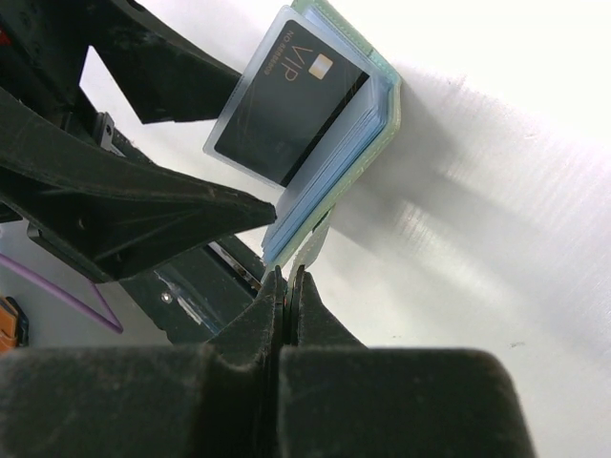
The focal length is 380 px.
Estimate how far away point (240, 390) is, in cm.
4.6
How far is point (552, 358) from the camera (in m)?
0.180
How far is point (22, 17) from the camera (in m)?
0.134
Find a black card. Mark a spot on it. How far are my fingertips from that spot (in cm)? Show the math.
Where the fingertips would meet: at (292, 280), depth ≈ 14.9 cm
Black card: at (304, 83), depth ≈ 19.6 cm
Ahead = object depth - fingertip depth = 19.6 - 14.9 = 4.7 cm
Right of the fingertips ≈ 0.4 cm
Down from the fingertips ≈ -9.7 cm
Distance = √(ahead² + right² + down²) = √(4.7² + 0.4² + (-9.7)²) = 10.8 cm
